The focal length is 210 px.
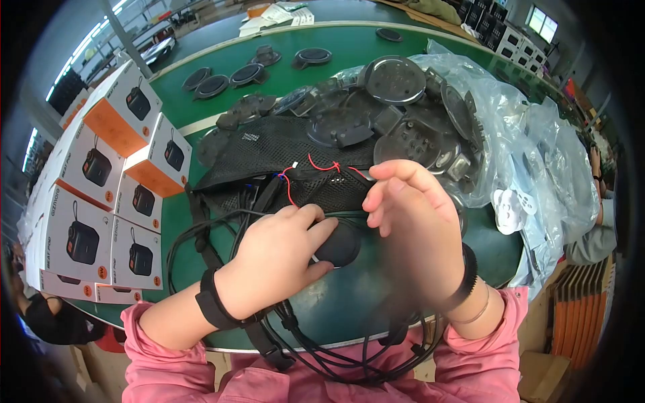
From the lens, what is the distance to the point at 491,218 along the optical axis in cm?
26.1

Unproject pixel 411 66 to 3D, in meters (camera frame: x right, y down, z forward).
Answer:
(0.143, -0.204, 0.229)

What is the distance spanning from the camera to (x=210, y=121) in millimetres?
356

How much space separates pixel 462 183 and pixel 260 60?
1.792 ft

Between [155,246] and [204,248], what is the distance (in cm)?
10.5

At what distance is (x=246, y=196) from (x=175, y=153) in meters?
0.156

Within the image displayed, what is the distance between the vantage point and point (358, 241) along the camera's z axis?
260mm

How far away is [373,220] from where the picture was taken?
0.178 m

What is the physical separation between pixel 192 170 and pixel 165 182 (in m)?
0.060

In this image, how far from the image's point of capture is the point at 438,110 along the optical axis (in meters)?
0.259

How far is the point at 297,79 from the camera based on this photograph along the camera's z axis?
0.496 m

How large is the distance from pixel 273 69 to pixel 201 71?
21.8 cm

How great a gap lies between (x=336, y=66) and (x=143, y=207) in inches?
23.48

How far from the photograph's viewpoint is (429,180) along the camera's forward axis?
14.8cm

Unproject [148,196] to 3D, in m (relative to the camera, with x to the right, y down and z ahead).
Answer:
(-0.284, -0.015, 0.269)

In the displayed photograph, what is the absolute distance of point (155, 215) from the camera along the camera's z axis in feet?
0.924

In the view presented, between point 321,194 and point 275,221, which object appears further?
point 321,194

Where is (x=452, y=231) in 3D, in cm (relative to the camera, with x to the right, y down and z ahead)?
(10.5, 2.0, 13.2)

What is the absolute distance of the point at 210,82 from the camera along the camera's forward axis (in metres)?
0.402
